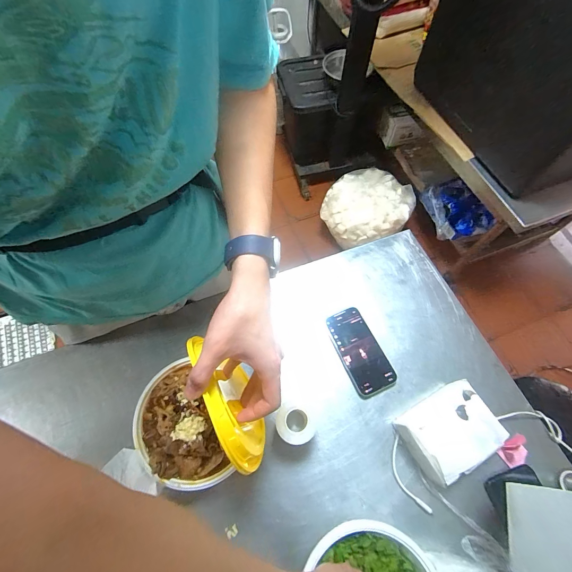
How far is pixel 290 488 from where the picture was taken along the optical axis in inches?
17.50

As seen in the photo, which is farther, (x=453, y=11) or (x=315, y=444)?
(x=453, y=11)

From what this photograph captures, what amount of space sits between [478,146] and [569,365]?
1116 millimetres

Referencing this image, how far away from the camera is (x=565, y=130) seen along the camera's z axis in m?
0.86

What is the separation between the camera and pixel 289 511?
43.3 cm

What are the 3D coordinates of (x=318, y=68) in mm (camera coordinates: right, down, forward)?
(155, -1038, 1455)

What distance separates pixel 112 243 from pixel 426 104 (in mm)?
1333

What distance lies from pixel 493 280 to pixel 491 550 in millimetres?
1580

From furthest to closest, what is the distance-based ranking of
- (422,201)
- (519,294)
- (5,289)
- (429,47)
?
(519,294) > (422,201) > (429,47) > (5,289)

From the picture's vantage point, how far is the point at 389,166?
5.283 ft

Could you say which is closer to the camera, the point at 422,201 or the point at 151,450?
the point at 151,450

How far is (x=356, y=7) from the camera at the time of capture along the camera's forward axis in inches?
40.45

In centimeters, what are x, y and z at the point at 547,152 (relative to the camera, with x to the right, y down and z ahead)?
(77.5, -39.7, 90.6)

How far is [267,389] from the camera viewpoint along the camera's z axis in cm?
30.3

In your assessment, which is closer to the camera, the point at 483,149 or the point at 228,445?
the point at 228,445

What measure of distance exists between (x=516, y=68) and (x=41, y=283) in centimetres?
126.6

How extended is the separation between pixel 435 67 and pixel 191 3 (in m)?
1.26

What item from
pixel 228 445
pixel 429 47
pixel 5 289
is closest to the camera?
pixel 228 445

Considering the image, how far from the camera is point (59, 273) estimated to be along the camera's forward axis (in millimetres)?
341

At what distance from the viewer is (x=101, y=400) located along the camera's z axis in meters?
0.49

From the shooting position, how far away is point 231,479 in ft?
1.44

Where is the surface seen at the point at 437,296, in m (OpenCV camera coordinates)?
(0.286, 0.021, 0.577)

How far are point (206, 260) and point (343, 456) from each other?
0.36 m
